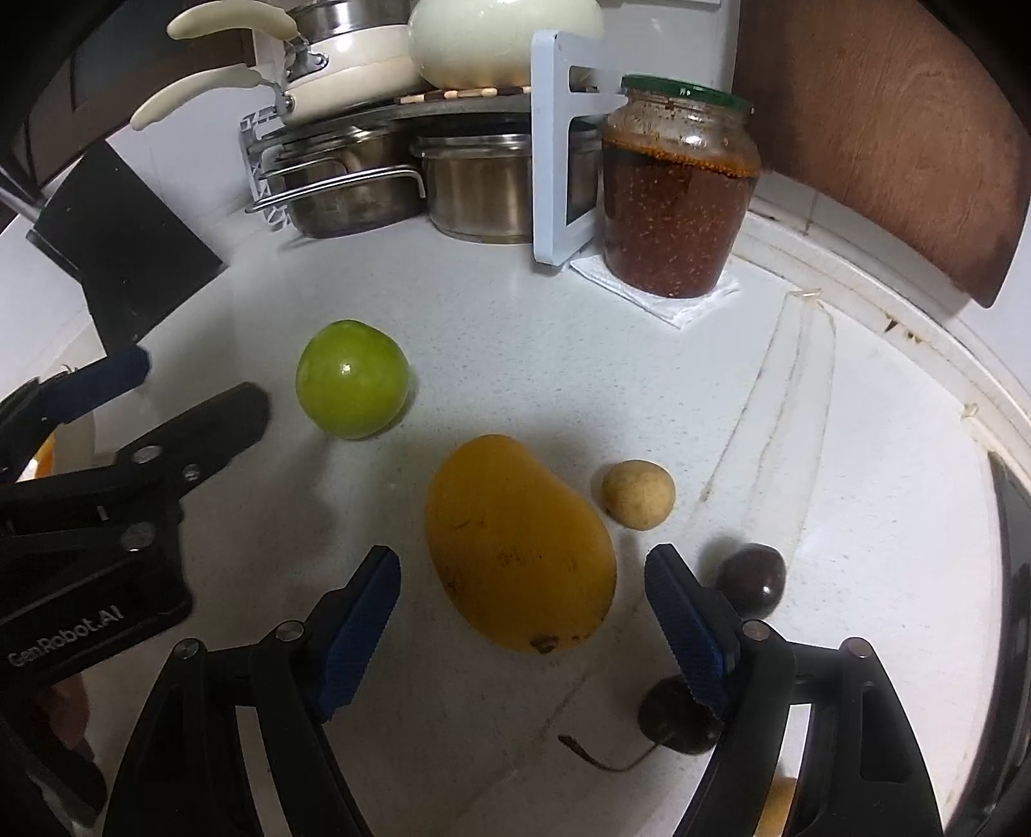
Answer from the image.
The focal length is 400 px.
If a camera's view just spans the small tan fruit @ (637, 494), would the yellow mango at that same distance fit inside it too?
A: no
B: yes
A
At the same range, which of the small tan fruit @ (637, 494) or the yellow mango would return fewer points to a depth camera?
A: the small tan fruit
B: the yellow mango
A
